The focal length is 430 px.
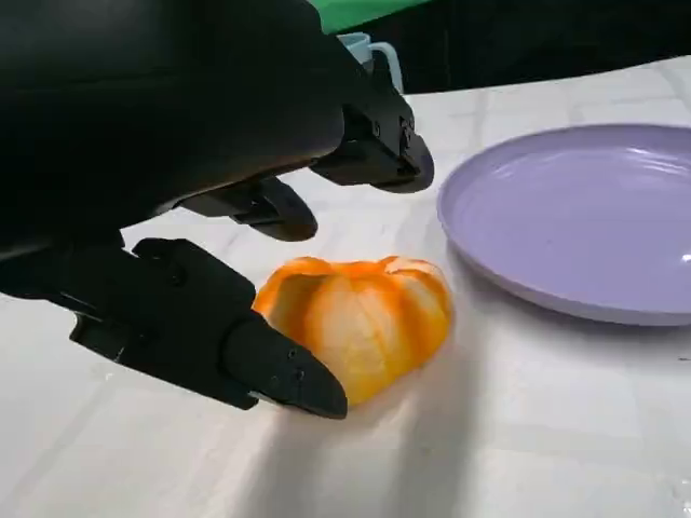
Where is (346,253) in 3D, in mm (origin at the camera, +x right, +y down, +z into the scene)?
(-4, -5, 295)

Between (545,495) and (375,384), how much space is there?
7.4 cm

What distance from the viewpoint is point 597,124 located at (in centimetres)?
30.6

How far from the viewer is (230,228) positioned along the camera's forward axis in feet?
1.177

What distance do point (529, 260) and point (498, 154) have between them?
0.109 meters

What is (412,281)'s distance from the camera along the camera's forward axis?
19.9cm

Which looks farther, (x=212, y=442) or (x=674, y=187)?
(x=674, y=187)

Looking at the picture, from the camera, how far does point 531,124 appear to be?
39.2 centimetres

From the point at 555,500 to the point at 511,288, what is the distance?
0.299ft

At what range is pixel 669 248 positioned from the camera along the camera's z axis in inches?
8.91

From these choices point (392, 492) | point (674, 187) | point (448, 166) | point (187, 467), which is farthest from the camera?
point (448, 166)

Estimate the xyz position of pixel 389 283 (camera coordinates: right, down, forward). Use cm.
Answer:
(1.7, 1.0, 19.5)

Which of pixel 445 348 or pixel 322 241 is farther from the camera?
pixel 322 241

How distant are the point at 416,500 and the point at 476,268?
11.5 cm

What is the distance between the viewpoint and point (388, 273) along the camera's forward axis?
0.668ft

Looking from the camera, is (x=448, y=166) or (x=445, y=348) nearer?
(x=445, y=348)

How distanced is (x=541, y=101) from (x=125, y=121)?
0.456m

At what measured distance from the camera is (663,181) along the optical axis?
0.271 m

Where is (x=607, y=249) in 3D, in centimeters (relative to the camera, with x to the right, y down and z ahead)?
(14.3, -0.6, 23.6)

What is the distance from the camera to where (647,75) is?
16.71 inches

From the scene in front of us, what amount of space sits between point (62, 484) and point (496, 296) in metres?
0.234

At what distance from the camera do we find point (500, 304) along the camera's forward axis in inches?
8.92

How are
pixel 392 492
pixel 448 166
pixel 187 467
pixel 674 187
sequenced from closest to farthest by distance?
pixel 392 492, pixel 187 467, pixel 674 187, pixel 448 166
